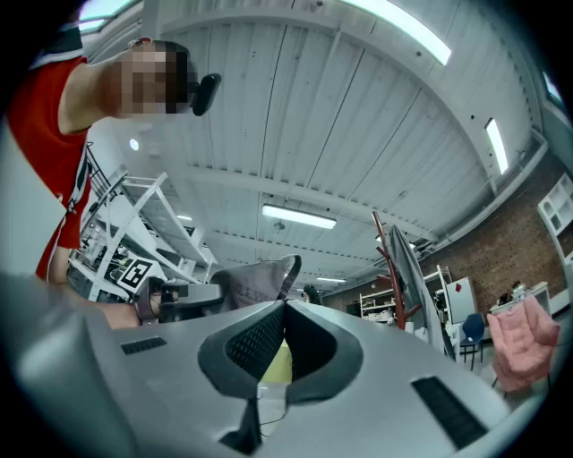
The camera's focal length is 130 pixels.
If I'm looking through this camera, how far away is point <384, 157>? about 4.7 ft
Give the pixel coordinates of a coat rack. <395, 283>
How far does point <350, 145> lie from the point of view of this shot? about 4.6 ft
